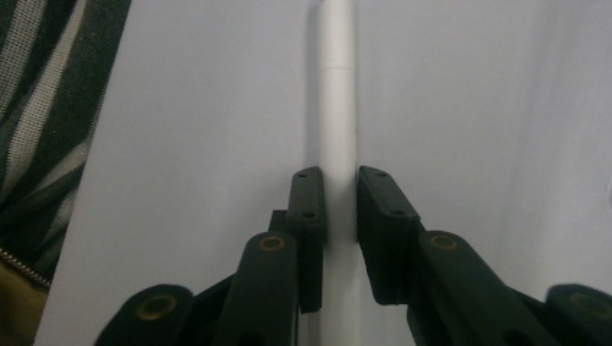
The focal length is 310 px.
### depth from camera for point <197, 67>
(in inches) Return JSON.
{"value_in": 4.4}

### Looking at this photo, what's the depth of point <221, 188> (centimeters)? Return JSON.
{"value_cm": 11.0}

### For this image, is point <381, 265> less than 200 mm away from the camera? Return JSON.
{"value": true}

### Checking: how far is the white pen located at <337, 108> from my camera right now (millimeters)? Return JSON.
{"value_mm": 92}

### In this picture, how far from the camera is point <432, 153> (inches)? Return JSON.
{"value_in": 4.6}

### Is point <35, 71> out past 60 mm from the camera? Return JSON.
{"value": true}

